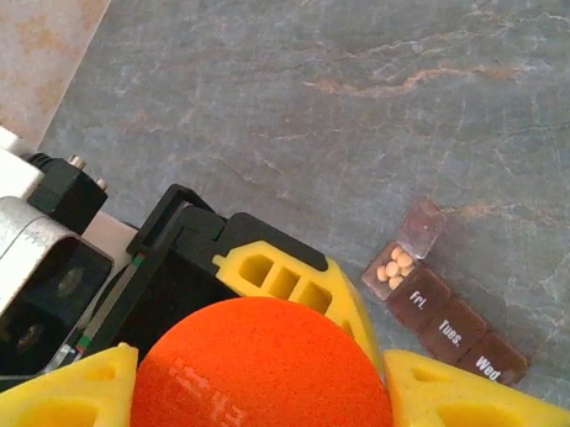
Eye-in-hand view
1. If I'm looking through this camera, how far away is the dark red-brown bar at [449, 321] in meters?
0.310 m
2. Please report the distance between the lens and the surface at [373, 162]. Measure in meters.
0.381 m
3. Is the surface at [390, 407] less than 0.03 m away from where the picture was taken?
no
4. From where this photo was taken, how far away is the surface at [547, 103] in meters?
0.321 m
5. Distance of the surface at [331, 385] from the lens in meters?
0.079 m
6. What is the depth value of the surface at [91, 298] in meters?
0.146 m
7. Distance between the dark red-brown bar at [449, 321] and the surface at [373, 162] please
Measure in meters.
0.134 m
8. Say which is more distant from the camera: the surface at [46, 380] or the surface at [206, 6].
the surface at [206, 6]
